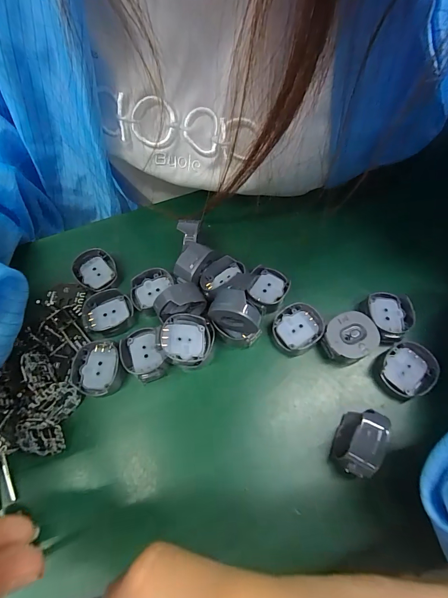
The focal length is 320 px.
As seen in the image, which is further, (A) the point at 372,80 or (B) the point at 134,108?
(B) the point at 134,108

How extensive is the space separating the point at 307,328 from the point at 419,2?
0.14m

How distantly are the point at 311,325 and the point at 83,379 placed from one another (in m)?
0.13

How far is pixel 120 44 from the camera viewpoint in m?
0.16

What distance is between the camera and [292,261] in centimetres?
23.1

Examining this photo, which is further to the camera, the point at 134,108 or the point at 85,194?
the point at 85,194

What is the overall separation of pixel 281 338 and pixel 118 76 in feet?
0.56

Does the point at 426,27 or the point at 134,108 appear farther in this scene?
the point at 134,108

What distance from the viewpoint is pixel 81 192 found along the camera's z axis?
0.25 m

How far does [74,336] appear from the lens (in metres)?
0.19

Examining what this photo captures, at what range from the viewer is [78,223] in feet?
0.94

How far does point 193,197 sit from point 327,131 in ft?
0.33

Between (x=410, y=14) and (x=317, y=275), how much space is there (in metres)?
0.14

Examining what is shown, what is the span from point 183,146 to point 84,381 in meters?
0.15

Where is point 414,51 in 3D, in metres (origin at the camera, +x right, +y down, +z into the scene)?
(0.069, -0.091, 0.111)

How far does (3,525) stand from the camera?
0.11 m

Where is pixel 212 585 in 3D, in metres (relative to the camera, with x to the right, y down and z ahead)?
(-0.003, 0.069, 0.084)

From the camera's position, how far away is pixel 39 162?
8.65 inches

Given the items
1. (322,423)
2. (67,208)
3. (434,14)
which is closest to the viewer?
(434,14)

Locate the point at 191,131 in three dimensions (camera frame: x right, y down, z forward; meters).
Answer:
(-0.020, -0.102, 0.188)

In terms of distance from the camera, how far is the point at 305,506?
0.28 meters

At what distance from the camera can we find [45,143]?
0.673ft

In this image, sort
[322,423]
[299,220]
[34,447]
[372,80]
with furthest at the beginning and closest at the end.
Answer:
1. [322,423]
2. [299,220]
3. [34,447]
4. [372,80]
